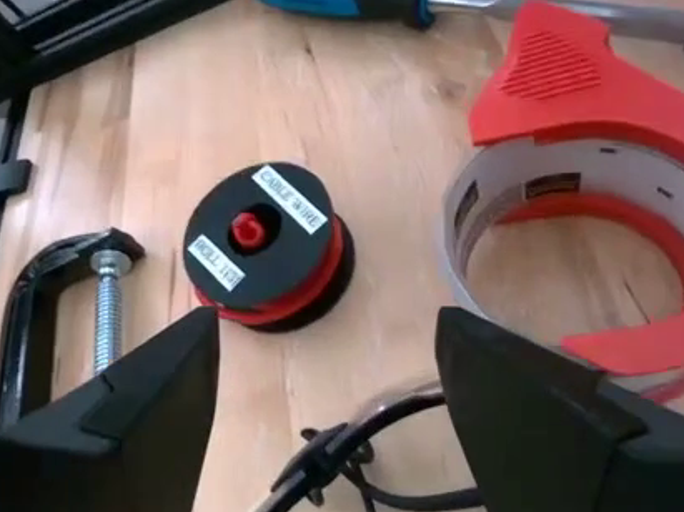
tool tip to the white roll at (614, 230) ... 15 centimetres
